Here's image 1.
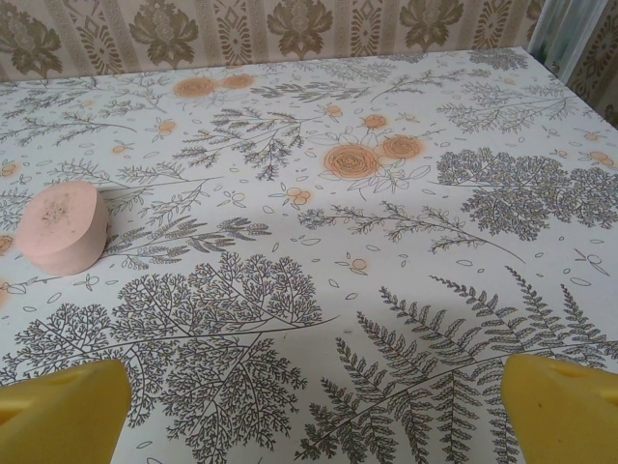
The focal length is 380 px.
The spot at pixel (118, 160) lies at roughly 28.2 cm from the camera.
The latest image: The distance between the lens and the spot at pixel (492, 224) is 23.0 cm.
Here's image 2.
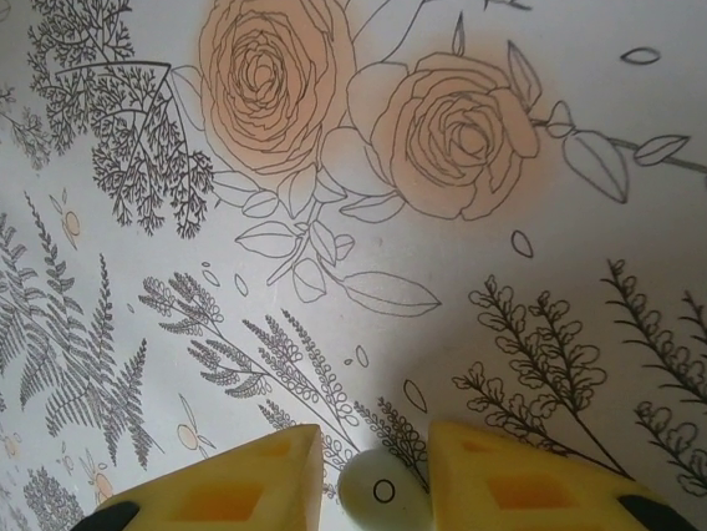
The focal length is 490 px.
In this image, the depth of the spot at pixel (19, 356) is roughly 19.9 cm.
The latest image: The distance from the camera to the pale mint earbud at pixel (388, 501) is 9.4 cm.
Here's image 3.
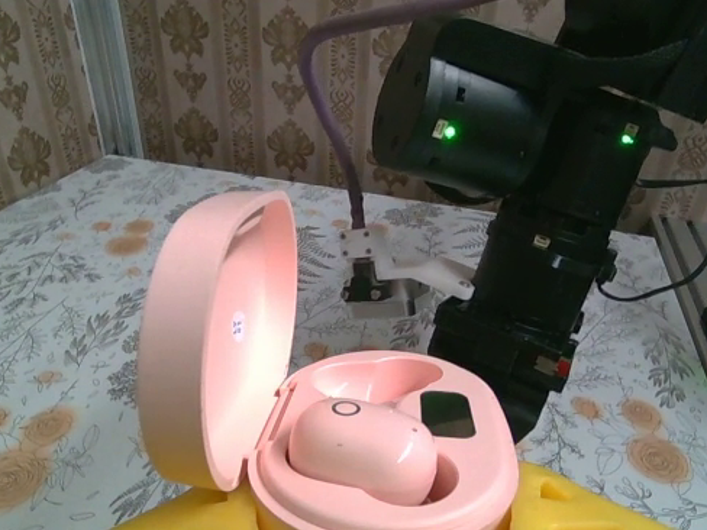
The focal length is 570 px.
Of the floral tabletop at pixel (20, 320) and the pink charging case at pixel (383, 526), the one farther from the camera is the floral tabletop.
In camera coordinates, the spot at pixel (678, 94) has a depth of 22.1 cm.
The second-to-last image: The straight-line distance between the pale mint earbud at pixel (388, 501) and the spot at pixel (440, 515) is 1.3 cm.
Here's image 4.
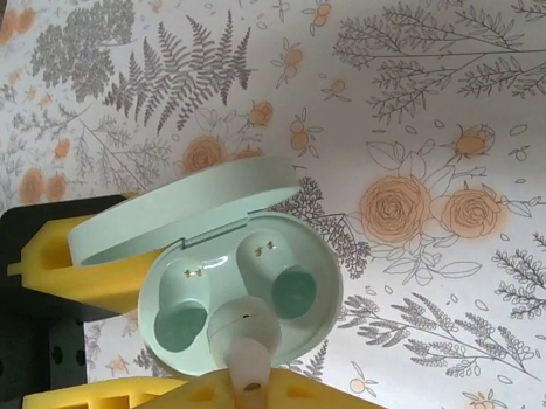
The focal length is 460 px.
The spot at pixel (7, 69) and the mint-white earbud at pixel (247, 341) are 54.7 cm apart.
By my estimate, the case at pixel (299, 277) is 11.8 cm from the camera.
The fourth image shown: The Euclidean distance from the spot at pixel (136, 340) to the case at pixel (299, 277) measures 26.9 cm.
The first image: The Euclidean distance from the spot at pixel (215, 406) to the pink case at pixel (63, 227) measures 12.6 cm.
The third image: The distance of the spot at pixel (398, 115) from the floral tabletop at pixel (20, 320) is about 37.3 cm.
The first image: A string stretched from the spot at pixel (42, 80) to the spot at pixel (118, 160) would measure 18.2 cm.
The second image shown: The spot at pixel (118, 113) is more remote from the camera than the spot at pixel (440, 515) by 4.1 cm.
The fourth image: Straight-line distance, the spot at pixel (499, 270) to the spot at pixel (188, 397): 20.8 cm.
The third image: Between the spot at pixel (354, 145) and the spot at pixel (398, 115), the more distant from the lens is the spot at pixel (354, 145).
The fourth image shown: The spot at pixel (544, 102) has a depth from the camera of 24.3 cm.
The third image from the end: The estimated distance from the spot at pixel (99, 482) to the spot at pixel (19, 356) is 6.1 cm.
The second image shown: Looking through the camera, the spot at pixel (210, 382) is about 13.0 cm away.
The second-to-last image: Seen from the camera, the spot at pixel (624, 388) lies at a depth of 41.0 cm.
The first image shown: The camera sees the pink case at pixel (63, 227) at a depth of 20.0 cm.
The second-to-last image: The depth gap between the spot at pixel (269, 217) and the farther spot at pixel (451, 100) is 12.2 cm.
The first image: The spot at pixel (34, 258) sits 19.4 cm from the camera.
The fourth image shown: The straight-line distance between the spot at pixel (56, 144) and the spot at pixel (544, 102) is 40.2 cm.
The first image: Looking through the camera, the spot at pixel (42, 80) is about 37.3 cm away.
